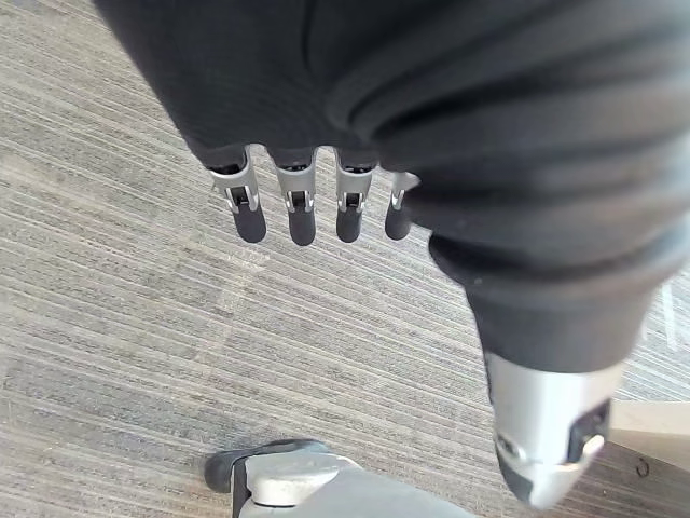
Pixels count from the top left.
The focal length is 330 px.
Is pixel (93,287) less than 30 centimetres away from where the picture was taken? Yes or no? No.
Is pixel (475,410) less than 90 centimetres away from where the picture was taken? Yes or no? Yes.
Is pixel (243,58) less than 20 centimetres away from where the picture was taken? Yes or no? Yes.
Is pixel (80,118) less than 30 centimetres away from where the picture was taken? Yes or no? No.
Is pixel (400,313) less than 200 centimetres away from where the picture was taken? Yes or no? Yes.
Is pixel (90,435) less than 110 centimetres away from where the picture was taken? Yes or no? Yes.
